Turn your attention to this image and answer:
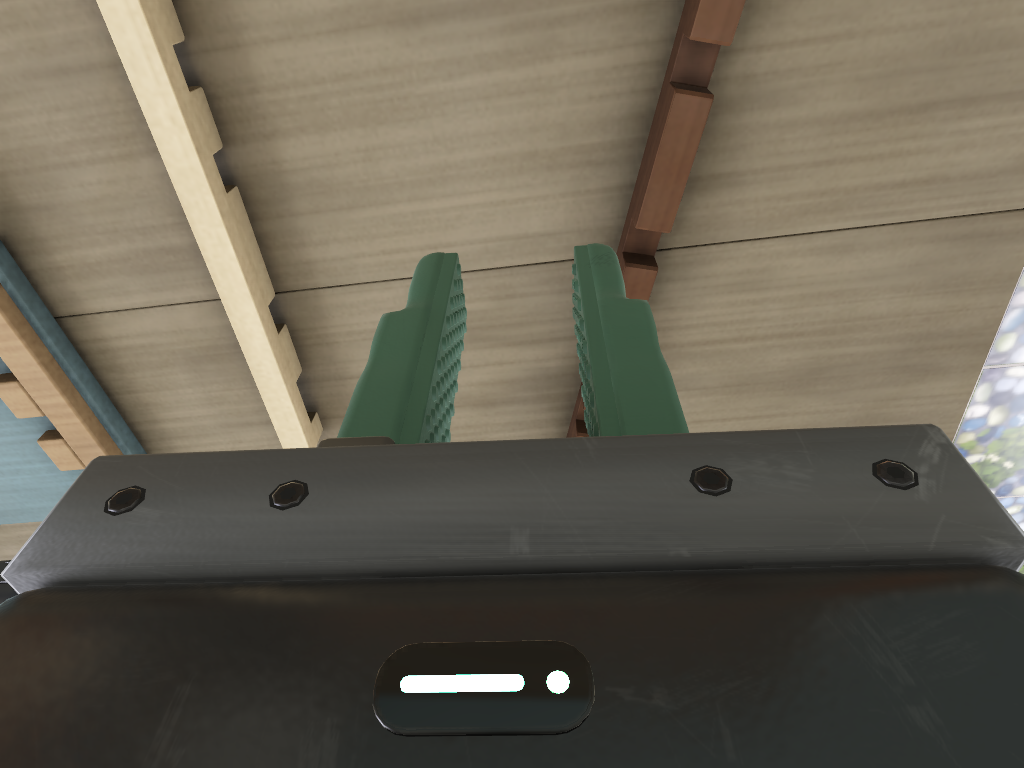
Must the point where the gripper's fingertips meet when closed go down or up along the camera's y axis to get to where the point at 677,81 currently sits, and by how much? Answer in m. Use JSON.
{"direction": "up", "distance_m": 0.064}

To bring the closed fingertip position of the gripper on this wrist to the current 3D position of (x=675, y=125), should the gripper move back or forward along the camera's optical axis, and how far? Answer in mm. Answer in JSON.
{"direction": "forward", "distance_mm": 21}

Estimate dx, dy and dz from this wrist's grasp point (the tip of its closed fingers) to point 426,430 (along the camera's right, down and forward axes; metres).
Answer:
(-0.017, 0.035, -0.055)

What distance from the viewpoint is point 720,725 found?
0.162ft

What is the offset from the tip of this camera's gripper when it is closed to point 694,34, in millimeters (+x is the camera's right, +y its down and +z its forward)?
(49, -69, 6)

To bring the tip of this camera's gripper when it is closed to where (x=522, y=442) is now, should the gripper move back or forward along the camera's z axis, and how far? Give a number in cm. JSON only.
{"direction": "back", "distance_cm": 8.3}

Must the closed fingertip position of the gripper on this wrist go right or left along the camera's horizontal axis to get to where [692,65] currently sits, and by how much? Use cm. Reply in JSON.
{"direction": "right", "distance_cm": 5.2}

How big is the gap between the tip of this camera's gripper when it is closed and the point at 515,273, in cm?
7.4

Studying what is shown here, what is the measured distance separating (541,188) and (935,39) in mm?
125

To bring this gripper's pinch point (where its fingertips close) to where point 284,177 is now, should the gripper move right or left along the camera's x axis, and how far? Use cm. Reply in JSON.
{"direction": "left", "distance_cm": 8.1}

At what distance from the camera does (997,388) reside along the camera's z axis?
125.0 cm

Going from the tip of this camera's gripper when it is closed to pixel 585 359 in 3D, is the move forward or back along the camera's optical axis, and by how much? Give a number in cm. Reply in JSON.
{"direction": "back", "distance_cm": 3.8}

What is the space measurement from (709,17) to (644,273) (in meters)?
0.077

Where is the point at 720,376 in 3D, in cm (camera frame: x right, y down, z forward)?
(8.9, -0.3, 26.1)

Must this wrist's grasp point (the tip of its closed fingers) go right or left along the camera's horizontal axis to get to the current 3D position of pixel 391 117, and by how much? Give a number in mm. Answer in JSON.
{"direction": "left", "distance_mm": 41}

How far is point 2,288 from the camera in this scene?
230 mm

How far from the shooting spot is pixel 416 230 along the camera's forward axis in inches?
8.82

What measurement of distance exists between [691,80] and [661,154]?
23 millimetres

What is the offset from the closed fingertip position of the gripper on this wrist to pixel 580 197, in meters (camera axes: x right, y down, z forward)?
(0.022, -0.039, 0.053)

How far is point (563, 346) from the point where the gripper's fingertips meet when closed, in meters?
0.095
